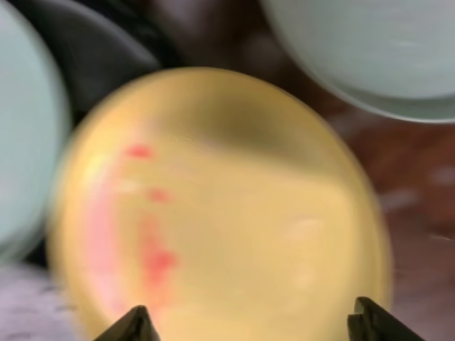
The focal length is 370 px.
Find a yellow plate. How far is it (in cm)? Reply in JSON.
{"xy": [223, 211], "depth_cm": 21.8}
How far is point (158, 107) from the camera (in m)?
0.21
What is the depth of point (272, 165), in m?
0.21
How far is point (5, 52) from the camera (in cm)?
22.7
